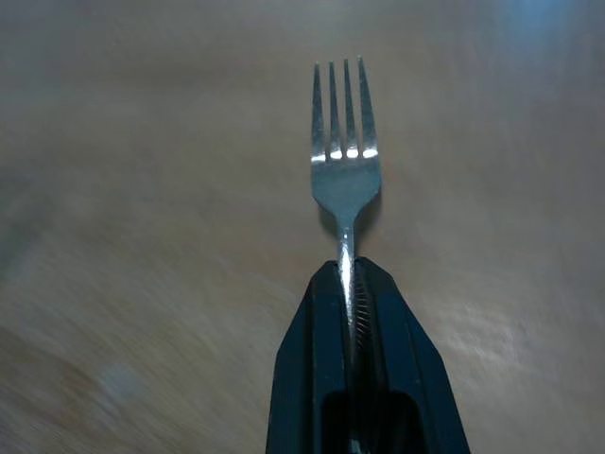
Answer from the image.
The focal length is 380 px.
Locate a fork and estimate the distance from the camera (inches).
<344, 165>, 5 inches
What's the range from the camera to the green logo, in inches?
Green logo not visible.
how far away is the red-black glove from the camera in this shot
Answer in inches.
Not in view.
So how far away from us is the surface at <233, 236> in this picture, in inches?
6 inches.
